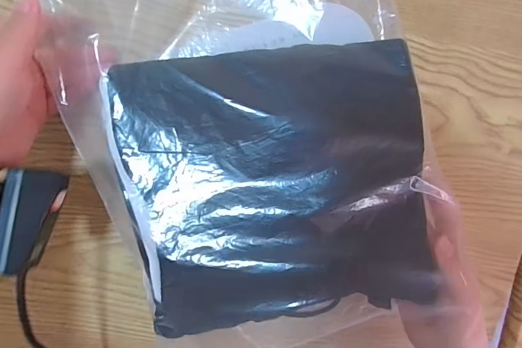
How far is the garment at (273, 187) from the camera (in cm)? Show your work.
Endpoints: (120, 185), (423, 145)
Real size ≈ 24.1 cm
Size in pixels = √((423 − 120)² + (185 − 145)²) = 306 px
Focal length ≈ 360 px
Distance = focal length × real size ÷ size in pixels = 360 × 24.1 ÷ 306 = 28.4 cm
